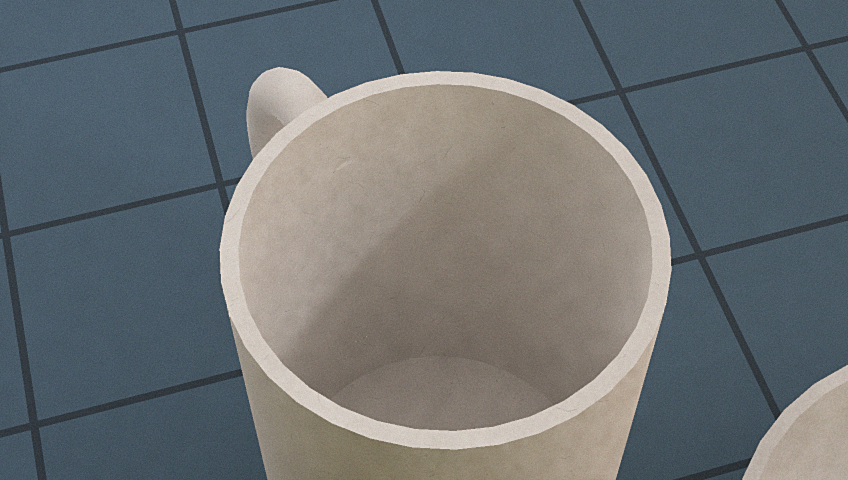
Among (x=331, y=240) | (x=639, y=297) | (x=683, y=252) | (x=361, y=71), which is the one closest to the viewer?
(x=639, y=297)

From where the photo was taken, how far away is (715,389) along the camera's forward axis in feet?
1.056

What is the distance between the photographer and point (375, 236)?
27.5 centimetres

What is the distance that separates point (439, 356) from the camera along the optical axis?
1.057ft

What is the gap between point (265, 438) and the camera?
23.8 cm

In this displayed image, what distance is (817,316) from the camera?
33.3cm

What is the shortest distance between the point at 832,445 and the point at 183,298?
0.156 meters

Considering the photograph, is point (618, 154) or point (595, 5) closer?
point (618, 154)

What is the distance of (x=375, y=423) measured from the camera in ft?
0.667

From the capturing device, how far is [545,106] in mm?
237

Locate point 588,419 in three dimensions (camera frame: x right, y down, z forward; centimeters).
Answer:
(2.5, 2.8, 20.9)

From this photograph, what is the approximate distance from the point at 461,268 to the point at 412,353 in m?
0.038

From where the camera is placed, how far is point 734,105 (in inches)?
14.56

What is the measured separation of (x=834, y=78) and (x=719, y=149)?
0.042 m

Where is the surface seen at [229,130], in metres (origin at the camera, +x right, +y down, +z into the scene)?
(-0.052, -0.029, 0.365)

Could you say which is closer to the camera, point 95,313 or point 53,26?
point 95,313
